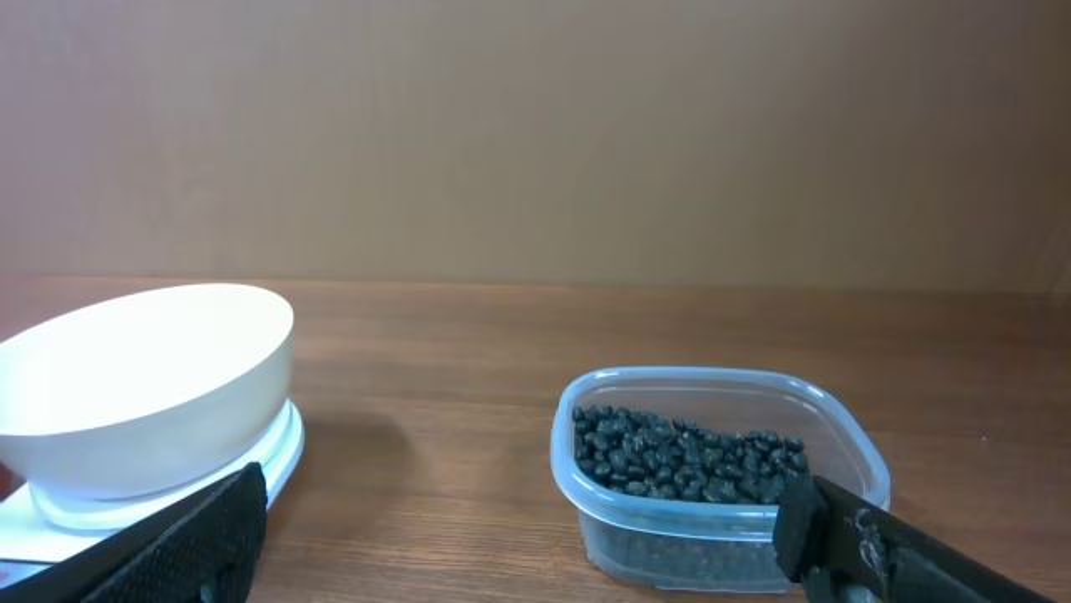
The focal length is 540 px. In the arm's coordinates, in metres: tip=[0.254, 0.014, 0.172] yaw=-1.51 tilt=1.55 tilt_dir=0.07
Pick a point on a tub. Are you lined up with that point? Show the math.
Tub: at (720, 536)
Spot straight below the gripper: below the image
Offset right in the image ≈ 0.079 m
Offset up in the image ≈ 0.096 m
Image right, in the arm's axes = (cos(yaw), sin(yaw)) = (cos(-1.51), sin(-1.51)) = (0.061, -0.998)
Image up, in the arm's axes = (-sin(yaw), cos(yaw)) = (0.998, 0.061)
Move = offset right × image right + offset up × image up = 0.079 × (0.061, -0.998) + 0.096 × (0.998, 0.061) = (0.101, -0.073) m
Goal = tip + move = (0.254, 0.014) + (0.101, -0.073) = (0.355, -0.059) m
Distance to move = √(0.101² + (-0.073)²) = 0.125 m
Lined up (within 0.02 m)? 0.125 ≥ 0.02, so no
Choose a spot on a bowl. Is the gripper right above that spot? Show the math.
Bowl: at (143, 386)
Spot straight below the gripper: below the image
Offset right in the image ≈ -0.275 m
Offset up in the image ≈ 0.238 m
Image right, in the arm's axes = (cos(yaw), sin(yaw)) = (cos(-1.51), sin(-1.51)) = (0.061, -0.998)
Image up, in the arm's axes = (-sin(yaw), cos(yaw)) = (0.998, 0.061)
Move = offset right × image right + offset up × image up = -0.275 × (0.061, -0.998) + 0.238 × (0.998, 0.061) = (0.221, 0.289) m
Goal = tip + move = (0.254, 0.014) + (0.221, 0.289) = (0.475, 0.303) m
Distance to move = √(0.221² + 0.289²) = 0.364 m
Lined up (within 0.02 m)? 0.364 ≥ 0.02, so no
